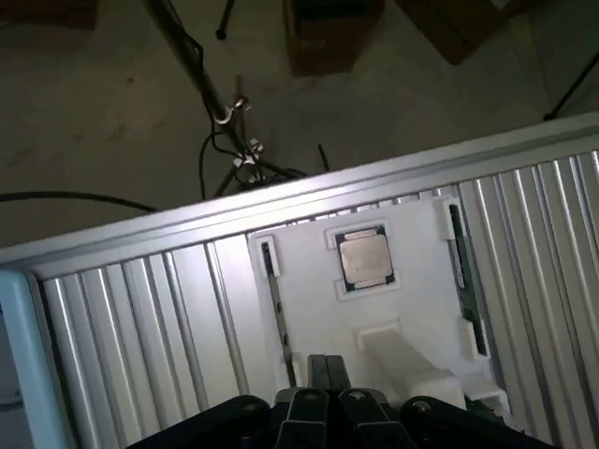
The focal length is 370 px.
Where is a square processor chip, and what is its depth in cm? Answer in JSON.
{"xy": [362, 248], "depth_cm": 32.6}
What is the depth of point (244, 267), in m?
0.344
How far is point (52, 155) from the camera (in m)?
1.178
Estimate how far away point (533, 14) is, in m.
1.233
